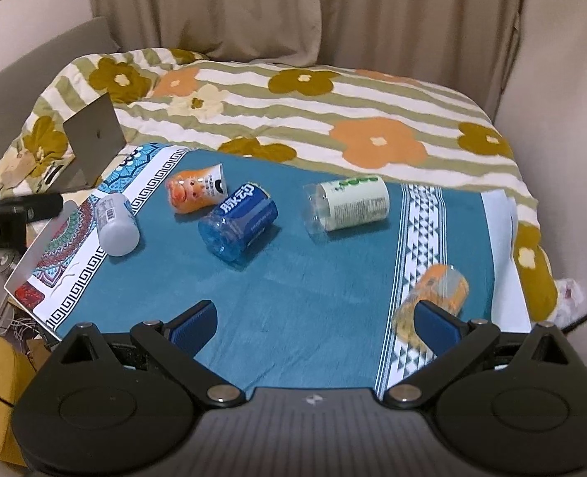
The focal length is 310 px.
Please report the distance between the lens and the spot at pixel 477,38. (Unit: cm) 100 cm
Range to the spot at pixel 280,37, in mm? 1221 mm
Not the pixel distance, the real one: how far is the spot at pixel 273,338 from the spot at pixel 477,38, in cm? 149 cm
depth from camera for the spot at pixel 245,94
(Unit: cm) 107 cm
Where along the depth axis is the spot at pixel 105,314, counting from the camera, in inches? 13 in
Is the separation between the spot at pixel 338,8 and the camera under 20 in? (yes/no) no
